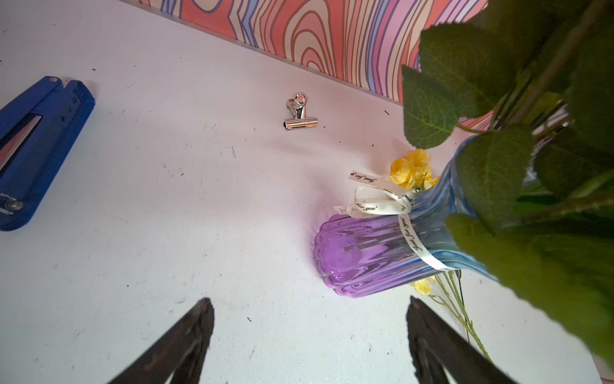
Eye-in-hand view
Query: Estimate the distance between the camera and the spot at pixel (273,149).
A. 19.1 cm B. 34.6 cm
Result: B
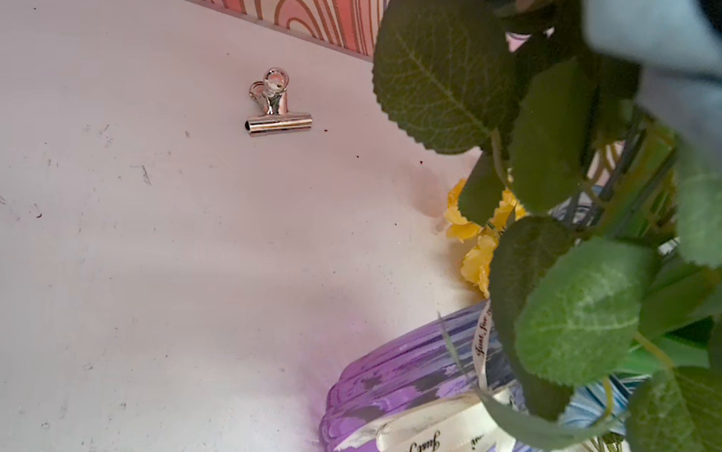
Query: Estimate the distance between the camera and the spot at pixel (106,369).
A. 29.0 cm B. 9.6 cm C. 5.6 cm D. 16.7 cm
Result: A
